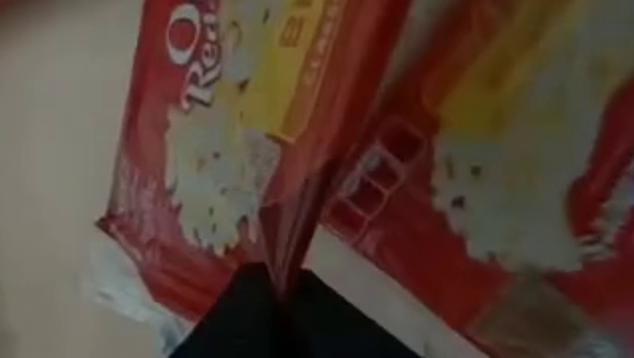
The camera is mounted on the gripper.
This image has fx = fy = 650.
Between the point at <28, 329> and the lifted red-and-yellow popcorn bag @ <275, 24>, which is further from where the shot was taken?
the point at <28, 329>
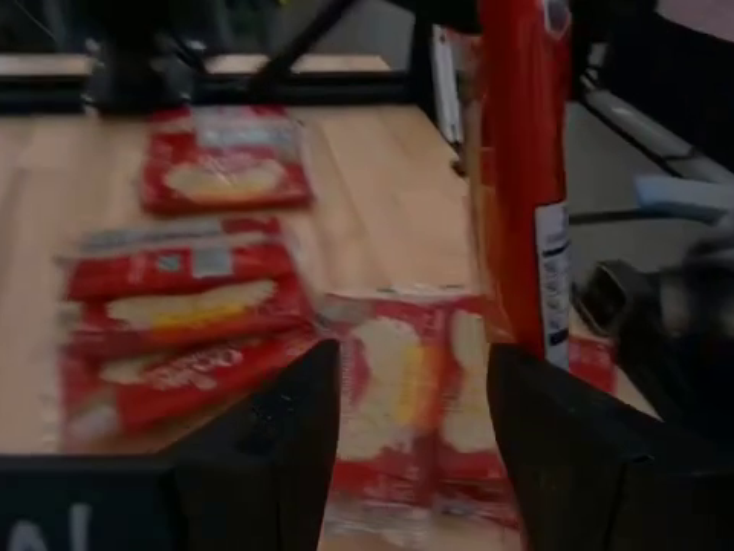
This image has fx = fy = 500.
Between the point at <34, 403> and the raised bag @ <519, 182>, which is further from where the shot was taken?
the point at <34, 403>
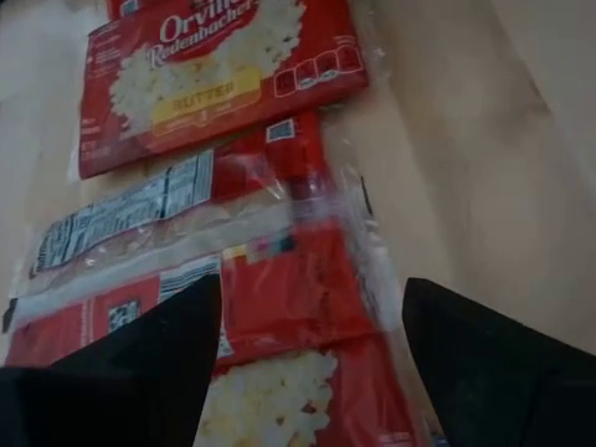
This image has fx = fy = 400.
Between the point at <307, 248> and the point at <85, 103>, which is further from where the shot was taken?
the point at <85, 103>
